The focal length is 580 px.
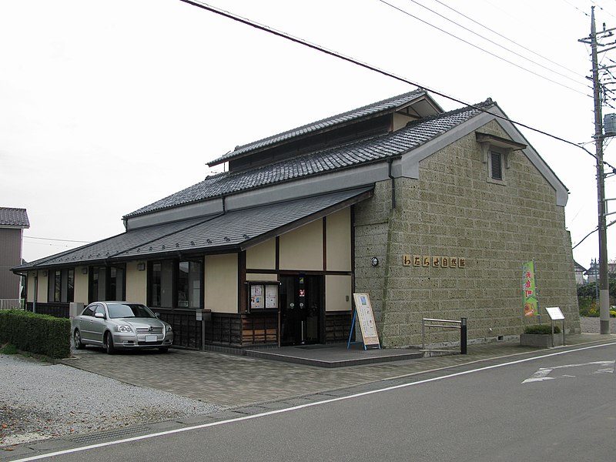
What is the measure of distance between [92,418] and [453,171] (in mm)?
14142

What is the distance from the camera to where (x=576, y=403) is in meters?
8.97

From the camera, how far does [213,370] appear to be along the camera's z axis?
13.4m

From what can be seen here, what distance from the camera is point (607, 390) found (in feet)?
33.4

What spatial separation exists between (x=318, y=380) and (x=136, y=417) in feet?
14.3

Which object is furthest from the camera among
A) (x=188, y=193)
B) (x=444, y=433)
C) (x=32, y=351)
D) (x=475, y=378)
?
(x=188, y=193)

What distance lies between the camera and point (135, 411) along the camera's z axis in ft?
29.3

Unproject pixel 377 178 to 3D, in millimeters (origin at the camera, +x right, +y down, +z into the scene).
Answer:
(2155, -1631, 18016)

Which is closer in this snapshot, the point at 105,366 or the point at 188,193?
the point at 105,366

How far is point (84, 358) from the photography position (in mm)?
15289

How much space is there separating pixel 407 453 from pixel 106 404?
5.36 m

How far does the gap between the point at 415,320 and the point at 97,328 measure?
368 inches

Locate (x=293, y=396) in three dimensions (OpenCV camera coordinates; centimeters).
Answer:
(-25, 290, 1018)

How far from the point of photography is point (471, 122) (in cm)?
1992

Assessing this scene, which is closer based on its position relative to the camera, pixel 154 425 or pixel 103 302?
pixel 154 425

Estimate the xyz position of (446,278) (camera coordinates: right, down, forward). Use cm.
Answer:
(439, 150, 1848)

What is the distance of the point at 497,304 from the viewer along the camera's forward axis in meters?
20.3

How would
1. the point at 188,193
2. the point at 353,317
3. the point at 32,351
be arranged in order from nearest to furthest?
the point at 32,351 → the point at 353,317 → the point at 188,193

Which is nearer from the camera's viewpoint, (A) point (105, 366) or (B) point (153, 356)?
(A) point (105, 366)

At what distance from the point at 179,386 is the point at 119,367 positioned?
312cm

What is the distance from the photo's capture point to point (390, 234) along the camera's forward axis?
1706 cm

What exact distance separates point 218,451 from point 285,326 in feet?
35.9

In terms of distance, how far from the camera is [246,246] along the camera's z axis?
1535 centimetres
